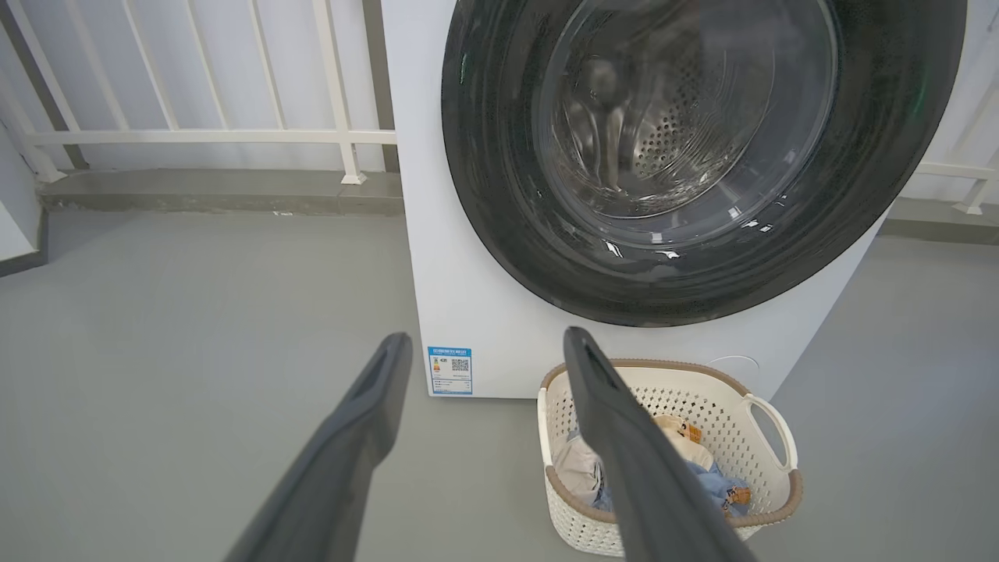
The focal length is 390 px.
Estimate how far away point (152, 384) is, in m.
0.660
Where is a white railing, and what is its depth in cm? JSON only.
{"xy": [279, 135], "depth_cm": 121.2}
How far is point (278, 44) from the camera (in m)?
1.078
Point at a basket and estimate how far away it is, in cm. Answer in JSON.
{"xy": [688, 391], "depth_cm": 55.9}
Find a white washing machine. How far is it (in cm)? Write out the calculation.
Location: (660, 147)
Edges: (404, 199), (893, 199)
Apparent size = 893 - 404 = 489 px
Actual size ≈ 51.5 cm
Distance = focal length * actual size / apparent size = 390 * 51.5 / 489 = 41.1 cm
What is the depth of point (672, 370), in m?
0.553
